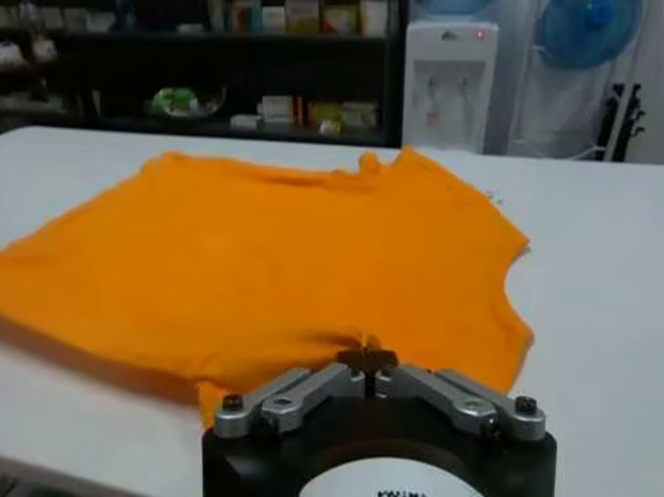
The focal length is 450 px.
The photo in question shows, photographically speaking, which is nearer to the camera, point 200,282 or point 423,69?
point 200,282

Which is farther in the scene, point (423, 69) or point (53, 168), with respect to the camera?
point (423, 69)

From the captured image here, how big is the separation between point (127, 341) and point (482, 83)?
1.484 meters

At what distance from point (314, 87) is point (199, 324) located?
183.3cm

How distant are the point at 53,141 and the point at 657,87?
2001 millimetres

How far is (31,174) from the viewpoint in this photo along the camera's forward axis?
2.283 ft

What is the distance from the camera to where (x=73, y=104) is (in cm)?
227.0

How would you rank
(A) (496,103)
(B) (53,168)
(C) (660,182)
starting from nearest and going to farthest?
(C) (660,182) < (B) (53,168) < (A) (496,103)

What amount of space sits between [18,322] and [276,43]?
187.0cm

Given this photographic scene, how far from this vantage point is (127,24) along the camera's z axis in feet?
6.335

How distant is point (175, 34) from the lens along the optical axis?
72.83 inches

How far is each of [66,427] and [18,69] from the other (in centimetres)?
180.1

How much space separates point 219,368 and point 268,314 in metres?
0.079

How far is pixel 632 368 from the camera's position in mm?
325

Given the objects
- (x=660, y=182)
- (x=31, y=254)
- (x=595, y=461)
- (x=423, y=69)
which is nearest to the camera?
(x=595, y=461)

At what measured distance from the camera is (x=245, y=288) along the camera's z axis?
0.420 metres

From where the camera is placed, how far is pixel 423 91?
5.153 ft

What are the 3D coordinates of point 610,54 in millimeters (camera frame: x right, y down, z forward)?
(850, -591, 1333)

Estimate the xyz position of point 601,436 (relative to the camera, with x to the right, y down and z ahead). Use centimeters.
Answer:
(17.5, 12.2, 28.0)

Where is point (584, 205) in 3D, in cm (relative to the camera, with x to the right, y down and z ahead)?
(31.1, -5.2, 53.8)

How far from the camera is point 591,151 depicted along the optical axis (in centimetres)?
162.7

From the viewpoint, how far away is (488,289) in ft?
1.313

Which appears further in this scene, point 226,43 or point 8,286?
point 226,43
